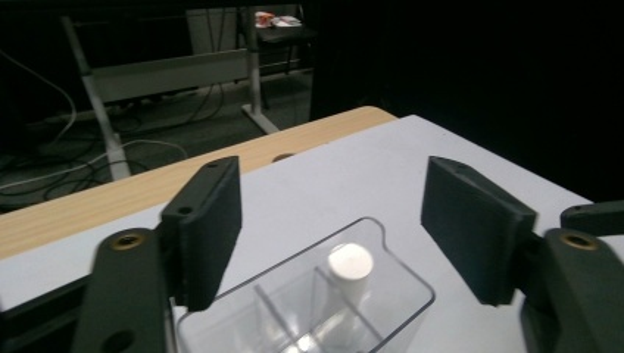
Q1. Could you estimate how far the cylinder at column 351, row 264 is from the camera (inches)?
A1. about 7.5in

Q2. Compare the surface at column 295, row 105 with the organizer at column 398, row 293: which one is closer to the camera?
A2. the organizer at column 398, row 293

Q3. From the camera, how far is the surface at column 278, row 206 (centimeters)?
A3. about 35.7cm

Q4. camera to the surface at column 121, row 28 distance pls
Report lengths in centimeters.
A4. about 163.5cm

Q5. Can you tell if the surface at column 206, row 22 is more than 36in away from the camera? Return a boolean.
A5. true

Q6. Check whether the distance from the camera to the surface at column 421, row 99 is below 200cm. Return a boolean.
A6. true

